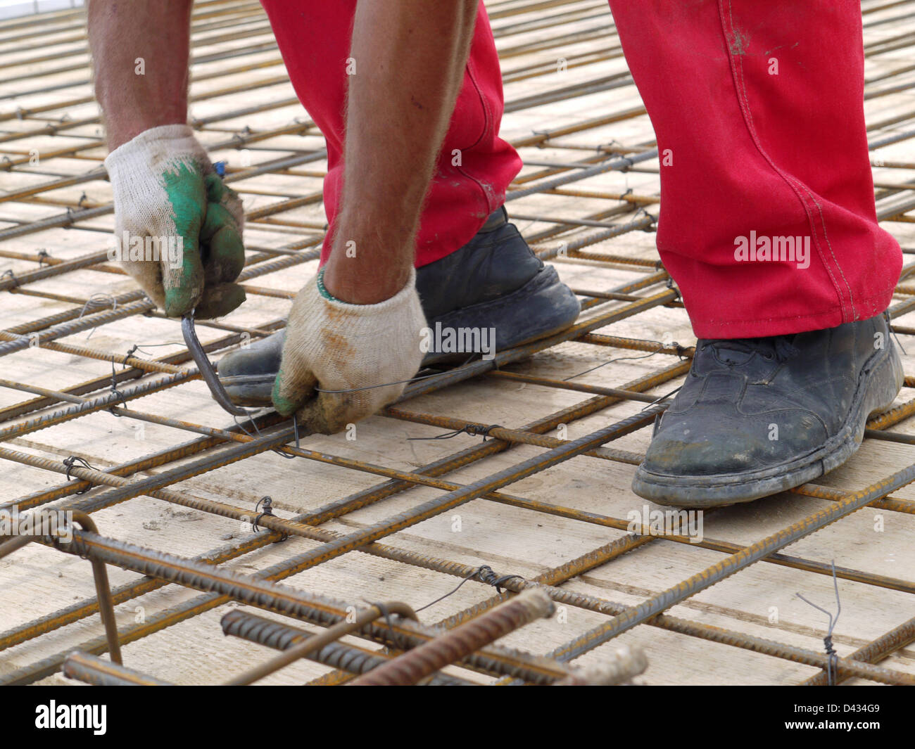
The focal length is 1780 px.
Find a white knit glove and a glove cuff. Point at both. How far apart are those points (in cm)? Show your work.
White knit glove: pixel (179, 223), depth ≈ 130.9 cm
Glove cuff: pixel (155, 152), depth ≈ 132.3 cm
Difference across the image ≈ 5.8 cm
Depth difference = 132.3 − 130.9 = 1.4 cm
Distance = √(difference across the image² + depth difference²) = √(5.8² + 1.4²) = 6.0 cm
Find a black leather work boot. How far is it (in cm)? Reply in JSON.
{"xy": [448, 304], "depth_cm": 150.4}
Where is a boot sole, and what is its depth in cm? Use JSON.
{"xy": [511, 331], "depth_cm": 150.4}
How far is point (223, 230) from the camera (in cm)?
134.4
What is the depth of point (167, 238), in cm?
131.0
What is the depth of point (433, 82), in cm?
115.2
